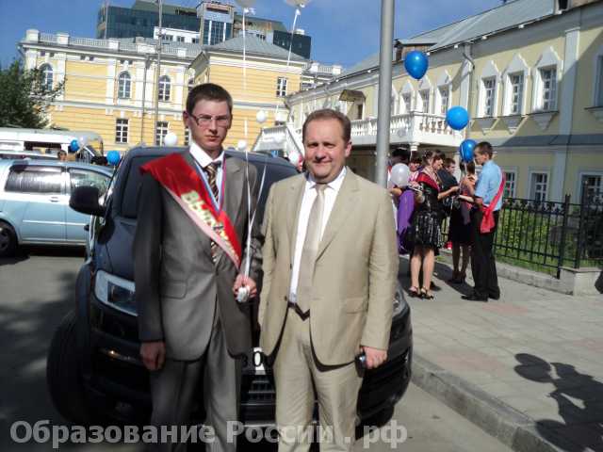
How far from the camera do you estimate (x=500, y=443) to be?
3.97m

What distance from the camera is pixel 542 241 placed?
9562 millimetres

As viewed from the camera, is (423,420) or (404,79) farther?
(404,79)

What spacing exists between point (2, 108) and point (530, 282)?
39665mm

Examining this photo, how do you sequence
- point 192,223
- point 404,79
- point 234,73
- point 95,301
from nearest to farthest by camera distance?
point 192,223 → point 95,301 → point 404,79 → point 234,73

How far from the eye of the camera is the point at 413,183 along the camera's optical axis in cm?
769

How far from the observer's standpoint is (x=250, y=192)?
2881mm

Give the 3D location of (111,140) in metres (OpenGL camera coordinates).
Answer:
(-19.18, 8.62, -59.62)

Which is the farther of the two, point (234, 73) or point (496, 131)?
point (234, 73)

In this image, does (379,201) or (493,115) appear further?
(493,115)

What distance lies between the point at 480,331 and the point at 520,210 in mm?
4359

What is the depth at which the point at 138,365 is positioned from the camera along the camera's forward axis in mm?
3117

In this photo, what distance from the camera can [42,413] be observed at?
4.09 metres

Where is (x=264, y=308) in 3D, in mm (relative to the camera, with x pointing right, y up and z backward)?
(-187, -413, -2959)

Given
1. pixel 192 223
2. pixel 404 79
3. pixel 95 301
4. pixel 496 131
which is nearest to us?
pixel 192 223

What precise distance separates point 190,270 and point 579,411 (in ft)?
10.3

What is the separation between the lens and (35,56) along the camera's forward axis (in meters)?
58.1

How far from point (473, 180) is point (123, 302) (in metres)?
6.31

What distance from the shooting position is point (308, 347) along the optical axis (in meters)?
2.78

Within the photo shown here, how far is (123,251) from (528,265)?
315 inches

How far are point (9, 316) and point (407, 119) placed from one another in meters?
22.1

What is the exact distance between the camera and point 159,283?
2617 mm

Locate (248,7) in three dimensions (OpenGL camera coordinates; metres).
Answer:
(-0.31, 1.29, -3.47)
